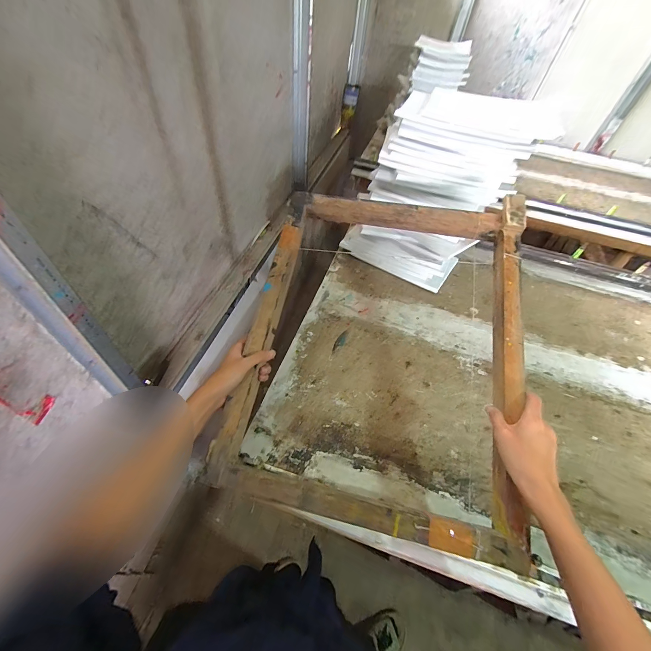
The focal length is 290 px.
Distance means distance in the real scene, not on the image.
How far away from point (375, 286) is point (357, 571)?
1040 mm

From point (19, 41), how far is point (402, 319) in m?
0.761

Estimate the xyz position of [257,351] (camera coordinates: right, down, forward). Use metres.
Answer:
(-0.101, 0.039, 0.439)

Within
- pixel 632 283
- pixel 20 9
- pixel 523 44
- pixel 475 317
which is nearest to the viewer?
pixel 20 9

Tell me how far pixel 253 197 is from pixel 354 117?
163.0 centimetres

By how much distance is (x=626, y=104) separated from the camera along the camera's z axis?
1.718m

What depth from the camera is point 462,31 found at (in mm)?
1768

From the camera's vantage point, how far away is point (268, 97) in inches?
39.35

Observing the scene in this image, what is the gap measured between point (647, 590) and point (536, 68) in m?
2.432

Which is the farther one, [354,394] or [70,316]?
[354,394]

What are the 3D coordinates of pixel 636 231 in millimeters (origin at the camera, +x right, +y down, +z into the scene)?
(1187, -360, 1127)

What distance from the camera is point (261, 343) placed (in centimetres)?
45.0

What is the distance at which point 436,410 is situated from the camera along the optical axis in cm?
58.0

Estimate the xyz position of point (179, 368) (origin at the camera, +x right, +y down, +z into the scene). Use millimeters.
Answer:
(-388, 115, 784)

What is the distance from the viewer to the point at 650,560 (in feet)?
1.495

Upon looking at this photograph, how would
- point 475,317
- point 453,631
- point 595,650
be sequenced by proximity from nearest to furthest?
point 595,650 → point 475,317 → point 453,631

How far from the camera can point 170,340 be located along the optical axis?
79.8cm

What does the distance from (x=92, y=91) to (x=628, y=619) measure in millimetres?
893

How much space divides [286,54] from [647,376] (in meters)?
1.432

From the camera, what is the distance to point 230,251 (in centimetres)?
100.5

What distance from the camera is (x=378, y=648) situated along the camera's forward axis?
0.906 m

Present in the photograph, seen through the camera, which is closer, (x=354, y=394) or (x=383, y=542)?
(x=383, y=542)

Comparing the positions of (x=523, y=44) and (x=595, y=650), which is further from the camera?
(x=523, y=44)
